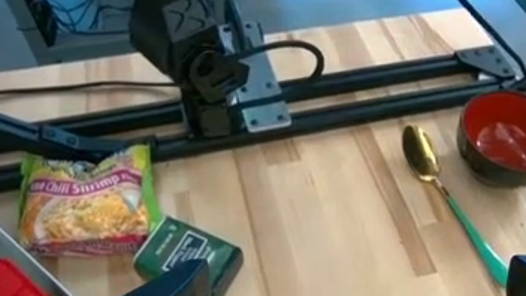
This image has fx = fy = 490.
Which way must the camera pan, left or right, for the food packet at pixel (x=90, y=214) to leave the frame without ever passing the middle?
A. left B. right
B
Would the test x > width / 2 evaluate to true for the food packet at pixel (x=90, y=214)?
A. no B. yes
A
